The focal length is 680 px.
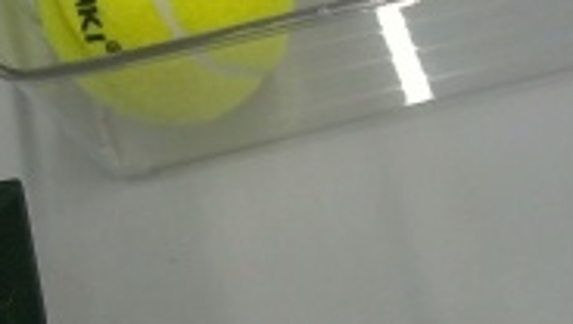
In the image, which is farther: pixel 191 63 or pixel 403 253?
pixel 403 253

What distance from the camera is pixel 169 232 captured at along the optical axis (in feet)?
0.689

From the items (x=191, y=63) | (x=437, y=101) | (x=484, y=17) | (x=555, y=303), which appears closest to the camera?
(x=191, y=63)

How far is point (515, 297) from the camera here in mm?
197

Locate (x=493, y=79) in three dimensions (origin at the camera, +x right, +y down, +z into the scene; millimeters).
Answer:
(66, -26, 215)

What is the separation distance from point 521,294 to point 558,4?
0.274ft

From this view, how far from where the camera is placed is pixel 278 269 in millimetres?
204

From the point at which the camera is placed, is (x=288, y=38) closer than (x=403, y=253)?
Yes

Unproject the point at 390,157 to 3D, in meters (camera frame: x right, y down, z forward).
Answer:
(0.033, -0.001, 0.214)

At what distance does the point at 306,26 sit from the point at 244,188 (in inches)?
3.09

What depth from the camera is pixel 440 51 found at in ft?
0.614

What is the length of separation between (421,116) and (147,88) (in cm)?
9.7

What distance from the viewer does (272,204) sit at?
21.1cm

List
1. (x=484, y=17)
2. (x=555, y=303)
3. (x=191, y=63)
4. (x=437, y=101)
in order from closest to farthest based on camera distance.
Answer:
(x=191, y=63) → (x=484, y=17) → (x=555, y=303) → (x=437, y=101)

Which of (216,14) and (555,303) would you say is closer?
(216,14)

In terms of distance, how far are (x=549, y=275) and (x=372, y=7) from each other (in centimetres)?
10.5

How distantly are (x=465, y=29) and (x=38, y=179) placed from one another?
137 millimetres

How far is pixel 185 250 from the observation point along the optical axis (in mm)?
208

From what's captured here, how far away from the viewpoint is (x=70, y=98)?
6.05 inches

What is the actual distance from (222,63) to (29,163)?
9.9 cm

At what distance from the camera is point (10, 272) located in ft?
0.243

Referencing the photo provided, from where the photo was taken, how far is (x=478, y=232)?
8.04 inches

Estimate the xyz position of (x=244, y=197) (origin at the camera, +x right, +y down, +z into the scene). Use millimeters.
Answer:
(-13, 11, 212)
